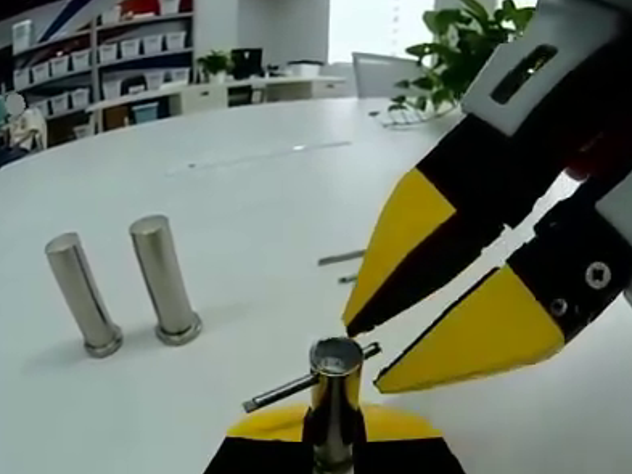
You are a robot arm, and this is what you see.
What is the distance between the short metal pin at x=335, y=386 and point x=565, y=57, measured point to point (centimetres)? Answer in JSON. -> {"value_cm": 10.9}
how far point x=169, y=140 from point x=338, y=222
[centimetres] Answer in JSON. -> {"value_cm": 47.8}
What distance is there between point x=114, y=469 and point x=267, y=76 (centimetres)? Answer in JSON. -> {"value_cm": 390.0}
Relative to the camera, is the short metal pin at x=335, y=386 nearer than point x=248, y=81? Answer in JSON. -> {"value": true}
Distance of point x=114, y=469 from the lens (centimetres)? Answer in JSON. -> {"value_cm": 9.5}
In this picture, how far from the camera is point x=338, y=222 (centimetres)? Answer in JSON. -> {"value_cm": 28.6}
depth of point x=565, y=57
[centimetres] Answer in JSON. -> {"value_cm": 6.4}
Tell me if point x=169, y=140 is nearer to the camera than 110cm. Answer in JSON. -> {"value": true}
